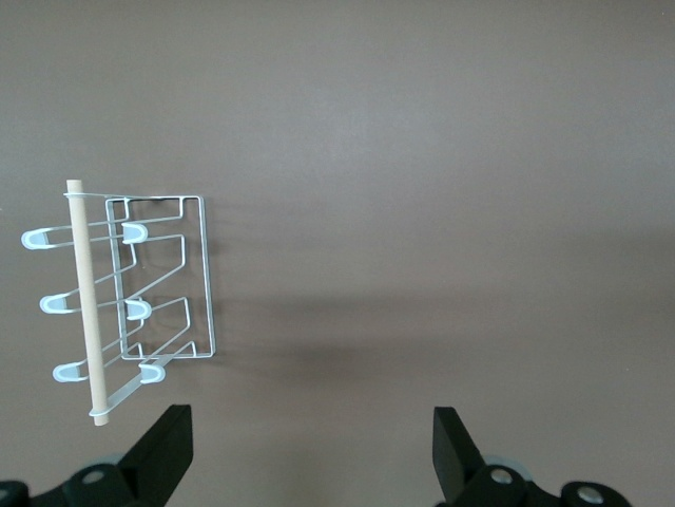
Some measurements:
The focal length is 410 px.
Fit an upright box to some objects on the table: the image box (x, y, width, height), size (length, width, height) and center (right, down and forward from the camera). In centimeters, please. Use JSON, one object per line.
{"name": "white wire rack", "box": [21, 181, 194, 245], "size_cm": [24.4, 21.5, 17.0], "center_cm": [-28.8, 4.6, 49.1]}

